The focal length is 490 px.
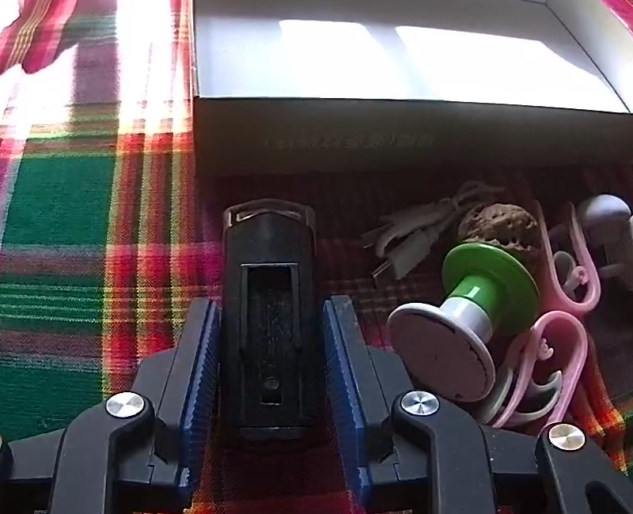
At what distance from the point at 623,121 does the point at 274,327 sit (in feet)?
0.553

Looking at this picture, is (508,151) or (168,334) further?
(508,151)

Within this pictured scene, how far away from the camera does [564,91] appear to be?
0.225 metres

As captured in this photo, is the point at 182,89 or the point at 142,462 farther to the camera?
the point at 182,89

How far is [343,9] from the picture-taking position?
8.80 inches

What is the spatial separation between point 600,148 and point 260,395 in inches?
7.01

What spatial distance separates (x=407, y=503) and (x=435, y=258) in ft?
0.324

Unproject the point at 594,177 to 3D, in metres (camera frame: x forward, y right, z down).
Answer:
(0.197, 0.129, -0.032)

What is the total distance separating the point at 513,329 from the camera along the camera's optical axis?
13.0 cm

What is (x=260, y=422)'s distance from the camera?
100 millimetres

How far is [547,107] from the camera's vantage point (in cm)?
15.6

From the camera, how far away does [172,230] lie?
148 mm

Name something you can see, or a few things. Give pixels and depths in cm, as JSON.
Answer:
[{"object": "black clip", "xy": [270, 322], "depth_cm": 11.2}]

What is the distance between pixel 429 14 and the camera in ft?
0.775

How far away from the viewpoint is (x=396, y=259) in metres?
0.147

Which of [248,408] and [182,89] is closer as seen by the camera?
[248,408]

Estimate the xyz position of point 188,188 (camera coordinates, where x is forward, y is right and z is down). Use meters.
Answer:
(0.157, -0.042, -0.022)

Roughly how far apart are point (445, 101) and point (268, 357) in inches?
3.76
